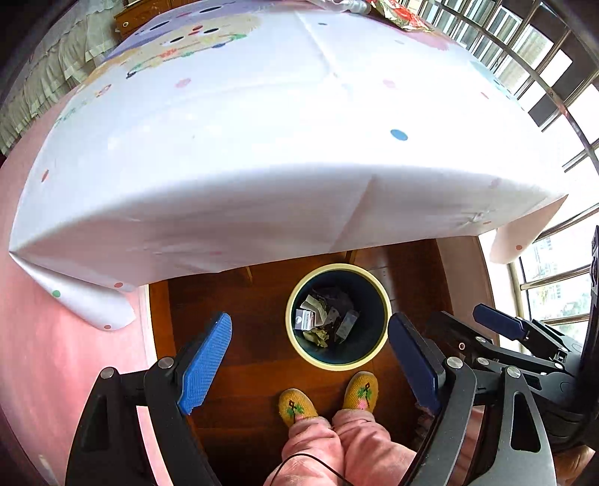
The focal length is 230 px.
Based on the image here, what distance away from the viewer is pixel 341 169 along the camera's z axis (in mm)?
112

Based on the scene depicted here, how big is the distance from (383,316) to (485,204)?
1.301ft

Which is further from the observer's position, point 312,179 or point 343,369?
point 343,369

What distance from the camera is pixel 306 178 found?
0.110 meters

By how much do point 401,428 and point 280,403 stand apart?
476mm

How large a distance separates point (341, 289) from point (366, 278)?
0.518 feet

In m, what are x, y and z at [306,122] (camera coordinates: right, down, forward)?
(-0.002, -0.076, 0.119)

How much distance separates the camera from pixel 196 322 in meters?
0.693

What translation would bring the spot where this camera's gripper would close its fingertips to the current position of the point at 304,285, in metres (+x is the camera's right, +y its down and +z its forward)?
(-0.010, 0.036, 0.380)

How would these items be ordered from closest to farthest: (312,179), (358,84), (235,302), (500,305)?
(312,179) → (358,84) → (500,305) → (235,302)

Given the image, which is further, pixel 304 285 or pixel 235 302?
pixel 235 302

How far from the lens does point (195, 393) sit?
6.4 centimetres

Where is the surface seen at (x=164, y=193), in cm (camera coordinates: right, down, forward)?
(-7.6, -3.2, 10.1)

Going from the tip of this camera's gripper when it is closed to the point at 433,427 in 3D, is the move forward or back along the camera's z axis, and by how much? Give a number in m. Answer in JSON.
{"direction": "back", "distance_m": 0.087}

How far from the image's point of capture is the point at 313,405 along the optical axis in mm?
663

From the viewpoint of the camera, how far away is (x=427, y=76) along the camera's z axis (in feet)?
0.516

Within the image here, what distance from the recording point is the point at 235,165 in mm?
107

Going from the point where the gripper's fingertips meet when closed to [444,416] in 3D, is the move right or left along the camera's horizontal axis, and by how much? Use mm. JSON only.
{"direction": "right", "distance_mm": 37}

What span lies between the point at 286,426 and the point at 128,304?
2.150 ft

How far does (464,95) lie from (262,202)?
241mm

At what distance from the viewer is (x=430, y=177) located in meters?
0.119

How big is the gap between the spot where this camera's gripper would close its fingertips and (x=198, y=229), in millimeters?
85

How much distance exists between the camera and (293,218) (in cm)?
14.1

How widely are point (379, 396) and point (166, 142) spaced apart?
0.867 meters

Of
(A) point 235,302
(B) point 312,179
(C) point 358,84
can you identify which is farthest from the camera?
(A) point 235,302

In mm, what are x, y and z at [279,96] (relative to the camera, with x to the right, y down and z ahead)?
(-19, -103, 124)

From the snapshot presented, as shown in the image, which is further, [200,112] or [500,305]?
[500,305]
